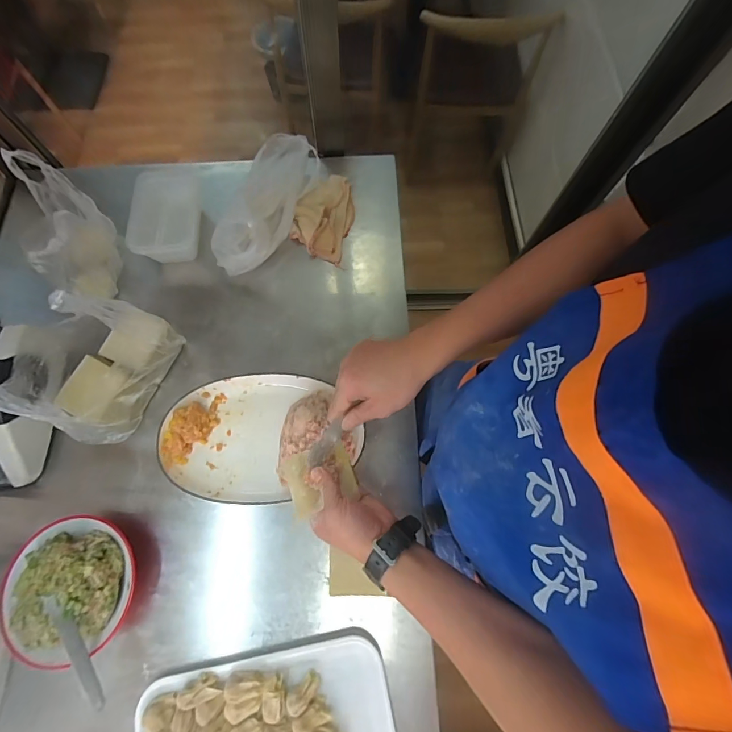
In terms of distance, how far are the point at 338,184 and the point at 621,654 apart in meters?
0.79

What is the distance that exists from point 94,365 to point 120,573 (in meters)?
0.30

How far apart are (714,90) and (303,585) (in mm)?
1081

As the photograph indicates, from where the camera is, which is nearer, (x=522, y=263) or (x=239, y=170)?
(x=522, y=263)

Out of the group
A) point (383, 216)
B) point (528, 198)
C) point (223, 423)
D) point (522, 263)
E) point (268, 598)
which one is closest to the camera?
point (522, 263)

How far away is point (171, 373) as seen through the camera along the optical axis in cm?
65.8

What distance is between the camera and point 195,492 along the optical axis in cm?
58.9

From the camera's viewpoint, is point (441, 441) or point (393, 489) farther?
point (393, 489)

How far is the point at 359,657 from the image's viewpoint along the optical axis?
55.1cm

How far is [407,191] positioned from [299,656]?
1799 mm

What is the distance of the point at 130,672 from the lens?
0.55m

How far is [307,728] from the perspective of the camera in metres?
0.52

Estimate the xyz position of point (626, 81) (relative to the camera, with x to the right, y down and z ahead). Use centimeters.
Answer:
(112.8, -123.8, 166.0)

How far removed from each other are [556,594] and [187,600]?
526 millimetres

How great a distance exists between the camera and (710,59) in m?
0.65

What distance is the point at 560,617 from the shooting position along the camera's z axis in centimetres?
26.1

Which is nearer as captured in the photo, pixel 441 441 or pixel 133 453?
pixel 441 441

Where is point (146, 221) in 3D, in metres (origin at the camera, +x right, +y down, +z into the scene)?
(-0.394, -0.261, 0.671)

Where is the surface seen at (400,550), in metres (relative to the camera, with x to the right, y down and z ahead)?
(0.036, 0.188, 0.416)

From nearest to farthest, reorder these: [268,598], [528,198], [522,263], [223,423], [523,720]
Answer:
[523,720] < [522,263] < [268,598] < [223,423] < [528,198]

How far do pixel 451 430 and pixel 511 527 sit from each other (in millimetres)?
103

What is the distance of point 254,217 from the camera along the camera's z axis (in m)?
0.70

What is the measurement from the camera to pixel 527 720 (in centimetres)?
31.3
